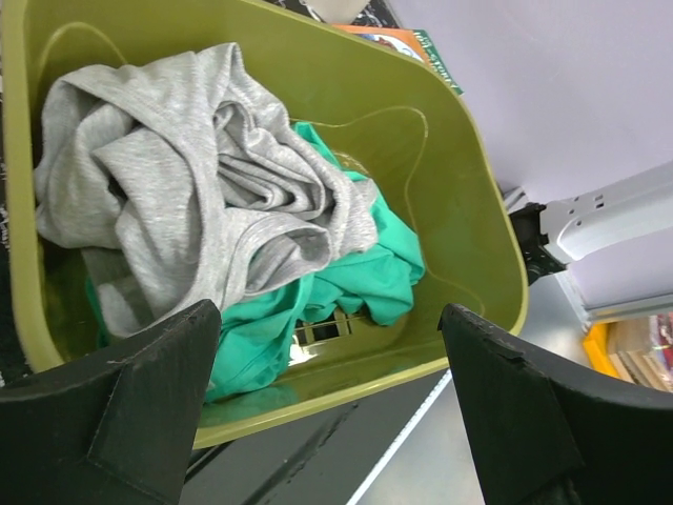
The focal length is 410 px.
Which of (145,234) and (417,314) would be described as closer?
(145,234)

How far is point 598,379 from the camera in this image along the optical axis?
0.081 metres

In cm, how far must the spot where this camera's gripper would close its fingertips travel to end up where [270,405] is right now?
10.2

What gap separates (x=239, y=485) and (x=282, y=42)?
0.363 meters

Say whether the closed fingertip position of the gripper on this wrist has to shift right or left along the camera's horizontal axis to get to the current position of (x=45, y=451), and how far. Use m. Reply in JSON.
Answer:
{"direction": "left", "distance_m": 0.041}

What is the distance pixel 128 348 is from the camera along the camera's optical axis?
94mm

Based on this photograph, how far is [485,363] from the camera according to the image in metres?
0.109

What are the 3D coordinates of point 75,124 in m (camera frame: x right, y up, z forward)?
(-0.157, 0.079, 0.242)

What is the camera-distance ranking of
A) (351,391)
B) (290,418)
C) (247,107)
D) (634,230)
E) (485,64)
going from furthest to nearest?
(485,64) > (634,230) > (247,107) > (351,391) > (290,418)

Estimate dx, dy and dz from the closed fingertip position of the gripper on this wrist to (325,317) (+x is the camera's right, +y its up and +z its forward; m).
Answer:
(-0.010, -0.040, 0.252)

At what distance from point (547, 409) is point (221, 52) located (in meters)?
0.294

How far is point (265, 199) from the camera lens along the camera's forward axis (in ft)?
0.971

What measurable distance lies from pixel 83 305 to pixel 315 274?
18.4 centimetres

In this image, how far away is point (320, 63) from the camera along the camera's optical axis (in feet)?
1.172

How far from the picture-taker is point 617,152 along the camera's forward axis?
689 mm

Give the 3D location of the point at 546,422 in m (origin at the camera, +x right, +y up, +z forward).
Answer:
(0.040, -0.032, 0.079)

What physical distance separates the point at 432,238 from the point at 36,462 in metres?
0.433

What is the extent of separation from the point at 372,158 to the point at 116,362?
0.444 meters

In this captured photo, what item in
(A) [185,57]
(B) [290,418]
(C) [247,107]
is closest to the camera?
(B) [290,418]

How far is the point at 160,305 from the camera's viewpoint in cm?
21.7

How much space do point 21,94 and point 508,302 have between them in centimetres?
37.7

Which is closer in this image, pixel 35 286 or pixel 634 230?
pixel 35 286

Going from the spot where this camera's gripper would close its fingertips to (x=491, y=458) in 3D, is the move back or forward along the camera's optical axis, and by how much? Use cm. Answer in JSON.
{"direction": "back", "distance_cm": 4.5}

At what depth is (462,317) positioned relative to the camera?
13.1 centimetres

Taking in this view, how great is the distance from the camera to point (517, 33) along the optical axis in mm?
706

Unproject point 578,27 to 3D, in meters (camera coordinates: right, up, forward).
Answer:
(0.387, 0.367, 0.652)

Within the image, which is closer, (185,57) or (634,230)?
(185,57)
